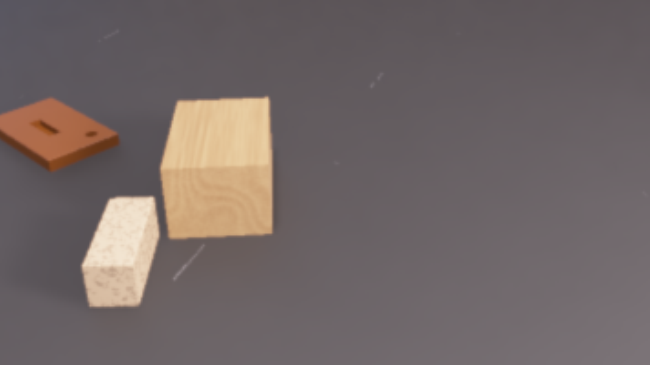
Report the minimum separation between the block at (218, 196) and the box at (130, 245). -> 0.6 centimetres.
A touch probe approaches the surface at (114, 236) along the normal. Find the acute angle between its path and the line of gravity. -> 0 deg.
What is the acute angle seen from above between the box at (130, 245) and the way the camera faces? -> 1 deg.
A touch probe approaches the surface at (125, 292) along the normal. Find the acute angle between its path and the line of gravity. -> 90 deg.
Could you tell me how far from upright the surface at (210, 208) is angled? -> 0 deg.
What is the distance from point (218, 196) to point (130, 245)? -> 6.1 centimetres.
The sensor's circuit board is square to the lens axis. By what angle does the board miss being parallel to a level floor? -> 60 deg.
